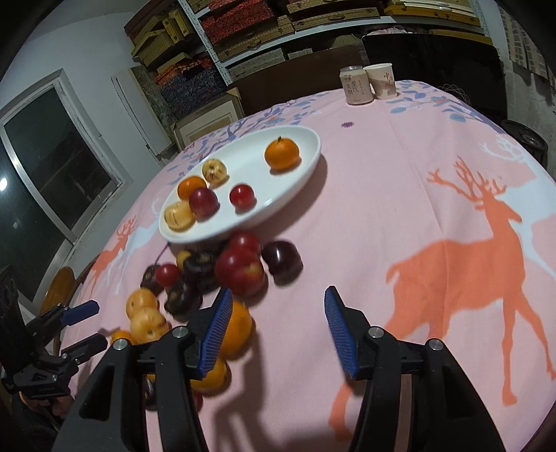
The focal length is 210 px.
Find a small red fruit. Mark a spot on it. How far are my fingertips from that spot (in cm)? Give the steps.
Where the fingertips would meet: at (281, 296), depth ≈ 12.9 cm
Small red fruit: at (242, 196), depth ≈ 23.4 cm
Forward = object depth - fingertip depth = 23.4 - 12.9 = 10.5 cm
Right of the fingertips ≈ -4.3 cm
Down from the fingertips ≈ -8.1 cm
Total distance = √(forward² + right² + down²) = √(10.5² + (-4.3)² + (-8.1)²) = 13.9 cm
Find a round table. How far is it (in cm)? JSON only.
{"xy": [417, 209], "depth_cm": 15.9}
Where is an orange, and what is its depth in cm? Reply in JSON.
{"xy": [240, 329], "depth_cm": 13.7}
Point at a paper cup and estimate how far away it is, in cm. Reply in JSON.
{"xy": [382, 80], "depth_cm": 33.9}
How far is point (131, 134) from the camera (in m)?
1.153
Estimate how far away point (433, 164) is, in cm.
18.3
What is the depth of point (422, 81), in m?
0.770
